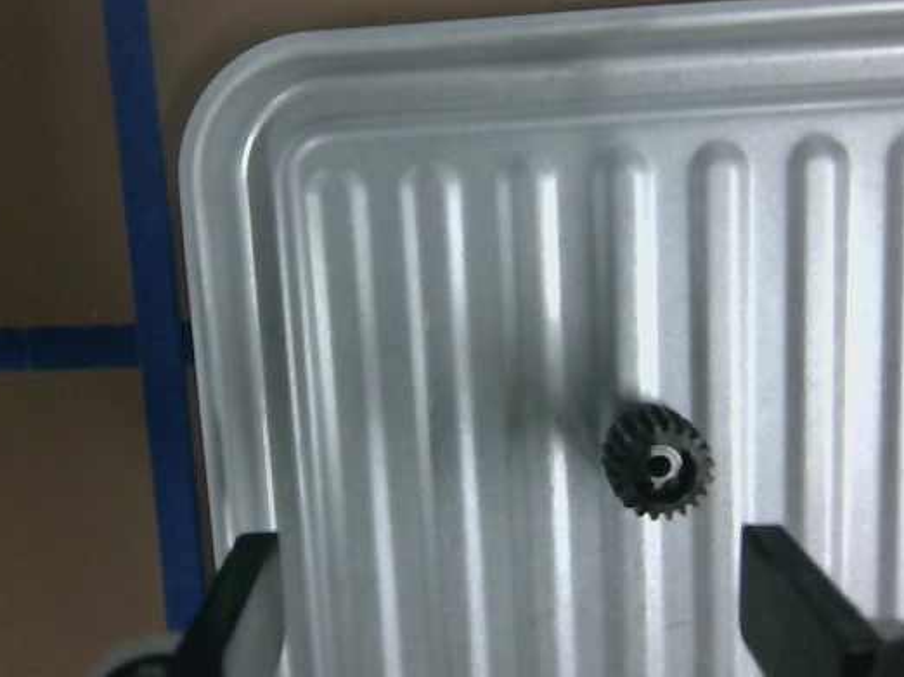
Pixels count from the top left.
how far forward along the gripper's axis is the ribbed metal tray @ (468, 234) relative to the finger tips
Around 0.7 in to go.
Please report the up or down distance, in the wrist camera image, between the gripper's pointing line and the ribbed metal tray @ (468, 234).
Offset is 2.5 in up.
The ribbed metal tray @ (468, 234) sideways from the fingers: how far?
Approximately 0.3 in left.
